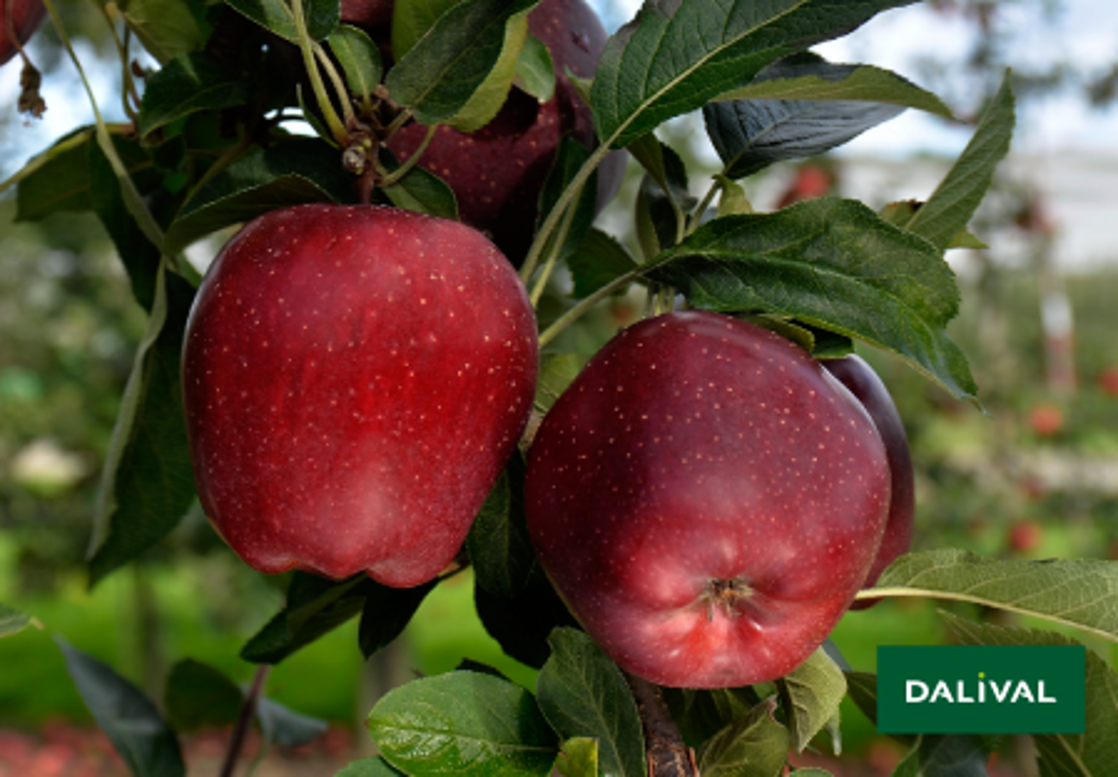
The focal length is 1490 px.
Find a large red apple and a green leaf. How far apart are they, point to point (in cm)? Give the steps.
Large red apple: at (357, 389), depth ≈ 32.6 cm
Green leaf: at (827, 280), depth ≈ 33.7 cm
Difference in the image plane ≈ 10.8 cm
Depth difference = 33.7 − 32.6 = 1.1 cm
Straight-line distance = √(difference in the image plane² + depth difference²) = √(10.8² + 1.1²) = 10.9 cm
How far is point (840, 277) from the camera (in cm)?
33.5
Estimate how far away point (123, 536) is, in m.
0.434
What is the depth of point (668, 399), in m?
0.337
